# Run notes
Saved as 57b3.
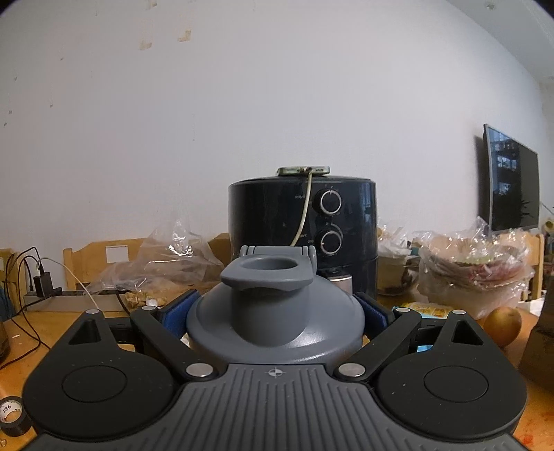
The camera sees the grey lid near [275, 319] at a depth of 0.085 m.
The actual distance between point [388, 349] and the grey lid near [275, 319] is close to 0.039 m.
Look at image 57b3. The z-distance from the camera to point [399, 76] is 0.839 m.
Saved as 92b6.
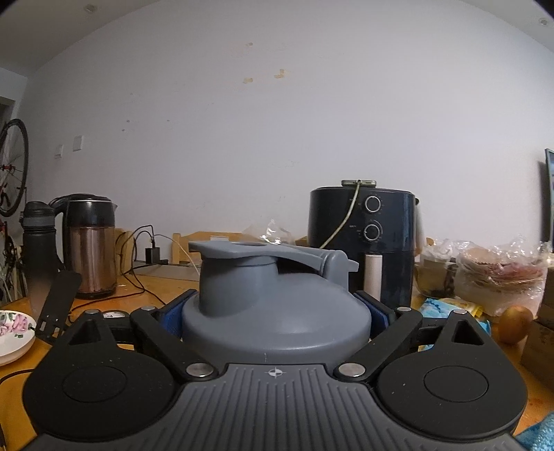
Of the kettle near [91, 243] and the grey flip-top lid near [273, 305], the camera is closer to the grey flip-top lid.
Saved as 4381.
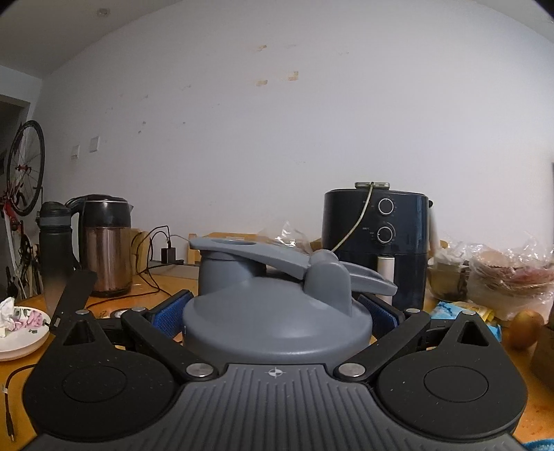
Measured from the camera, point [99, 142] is 1.207 m away.
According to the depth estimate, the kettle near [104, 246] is 0.570 m from the camera.
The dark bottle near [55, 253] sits 0.338 m from the camera.
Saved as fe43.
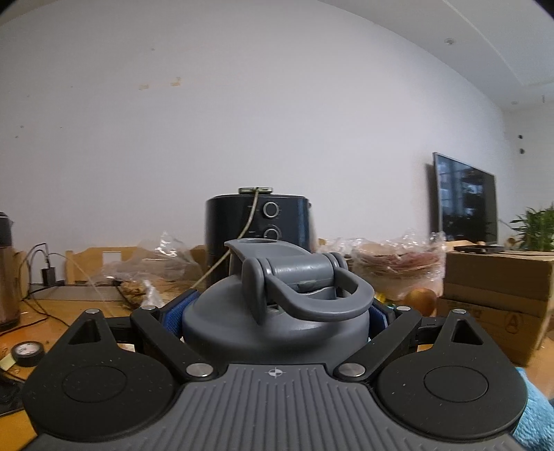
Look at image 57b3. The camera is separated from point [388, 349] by 0.067 m.
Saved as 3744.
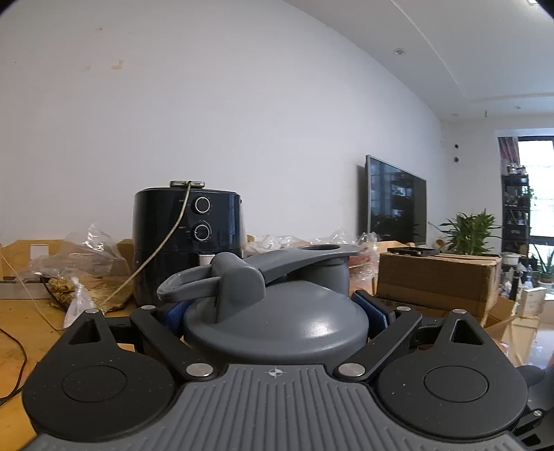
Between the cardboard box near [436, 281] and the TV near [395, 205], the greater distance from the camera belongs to the TV.
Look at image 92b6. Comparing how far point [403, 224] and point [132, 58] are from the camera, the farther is point [132, 58].
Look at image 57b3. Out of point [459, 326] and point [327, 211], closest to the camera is point [459, 326].
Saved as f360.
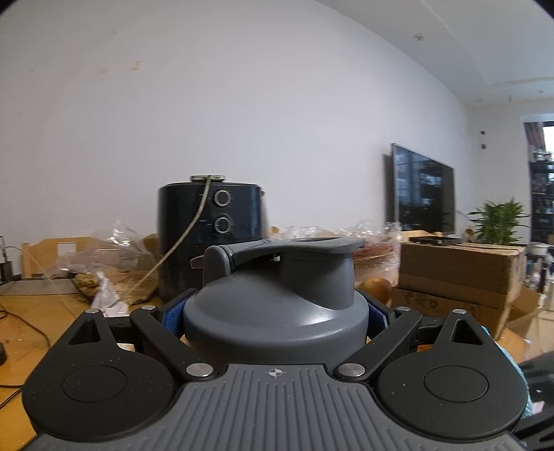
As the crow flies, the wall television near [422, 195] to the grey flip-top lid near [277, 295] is 1.810 m.
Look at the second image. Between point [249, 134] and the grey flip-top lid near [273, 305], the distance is 0.988 m.
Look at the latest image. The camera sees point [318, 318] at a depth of 0.088 m.
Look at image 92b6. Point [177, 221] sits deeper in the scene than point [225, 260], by 0.948 m.
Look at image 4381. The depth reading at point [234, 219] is 1.030 m.
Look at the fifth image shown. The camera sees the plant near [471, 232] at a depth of 1.433 m.
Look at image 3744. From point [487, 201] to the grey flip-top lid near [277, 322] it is 3.394 m.
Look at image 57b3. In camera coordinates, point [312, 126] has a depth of 0.790 m.
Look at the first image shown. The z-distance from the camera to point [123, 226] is 0.697 m.
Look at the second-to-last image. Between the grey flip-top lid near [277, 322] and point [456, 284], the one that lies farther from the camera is point [456, 284].
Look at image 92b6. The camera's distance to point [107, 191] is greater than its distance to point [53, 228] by 0.760 m.
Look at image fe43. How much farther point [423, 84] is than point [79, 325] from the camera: 1.281 m.
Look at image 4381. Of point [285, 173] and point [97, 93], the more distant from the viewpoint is point [97, 93].
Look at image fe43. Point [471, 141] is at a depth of 1.549 m.
